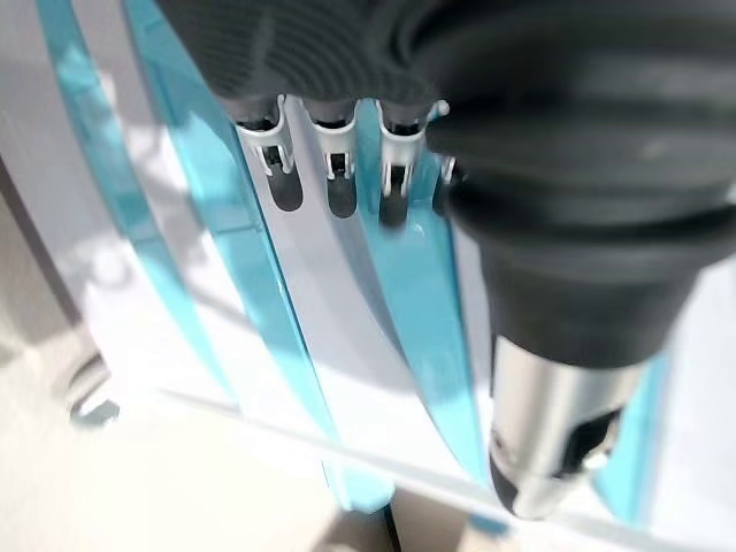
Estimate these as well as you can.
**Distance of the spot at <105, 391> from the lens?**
19.6 in.

